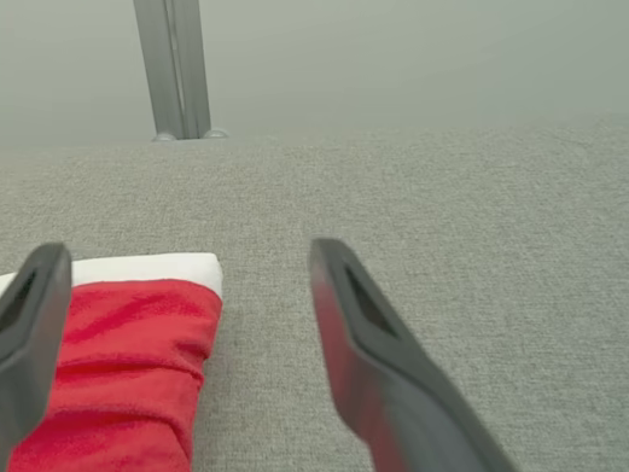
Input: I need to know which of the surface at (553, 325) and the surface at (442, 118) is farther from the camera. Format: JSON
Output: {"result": "surface at (442, 118)"}
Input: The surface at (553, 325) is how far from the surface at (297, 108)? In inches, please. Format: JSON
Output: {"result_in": 20.6}
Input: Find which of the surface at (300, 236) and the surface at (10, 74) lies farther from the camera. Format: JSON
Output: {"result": "surface at (10, 74)"}
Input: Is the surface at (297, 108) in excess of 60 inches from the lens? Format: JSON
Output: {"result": false}
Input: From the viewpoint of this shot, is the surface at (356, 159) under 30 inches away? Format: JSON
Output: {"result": true}
